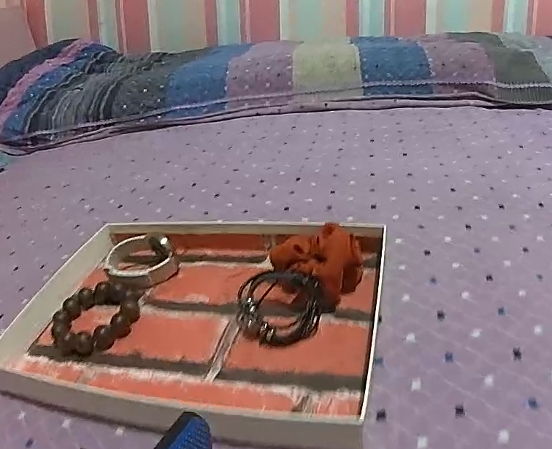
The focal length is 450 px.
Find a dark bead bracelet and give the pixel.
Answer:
(95,320)

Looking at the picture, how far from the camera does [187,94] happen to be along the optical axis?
3.650 ft

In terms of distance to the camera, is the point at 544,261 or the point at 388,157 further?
the point at 388,157

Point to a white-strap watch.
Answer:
[142, 261]

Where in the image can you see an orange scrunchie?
(323, 255)

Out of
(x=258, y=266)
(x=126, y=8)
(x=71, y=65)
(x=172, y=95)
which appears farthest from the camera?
(x=126, y=8)

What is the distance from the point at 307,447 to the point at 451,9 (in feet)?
5.40

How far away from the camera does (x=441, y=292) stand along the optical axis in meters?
0.38

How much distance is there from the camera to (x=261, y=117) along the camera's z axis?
3.443ft

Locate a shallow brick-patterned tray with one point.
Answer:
(174,402)

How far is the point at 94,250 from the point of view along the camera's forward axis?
0.51 metres

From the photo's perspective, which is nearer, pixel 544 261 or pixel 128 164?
pixel 544 261

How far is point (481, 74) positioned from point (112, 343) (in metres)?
1.02

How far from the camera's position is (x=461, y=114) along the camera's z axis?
94.4 centimetres

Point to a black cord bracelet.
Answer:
(280, 309)

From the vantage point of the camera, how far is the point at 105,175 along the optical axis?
839 mm

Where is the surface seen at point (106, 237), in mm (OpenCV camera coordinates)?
(-210, 10, 529)

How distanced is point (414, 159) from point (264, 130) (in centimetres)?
37.2

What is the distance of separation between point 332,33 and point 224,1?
0.44 m

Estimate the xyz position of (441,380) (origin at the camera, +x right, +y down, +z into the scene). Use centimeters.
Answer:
(11.6, 11.1, 29.2)

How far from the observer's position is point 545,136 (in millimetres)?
760

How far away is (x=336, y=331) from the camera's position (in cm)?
35.8
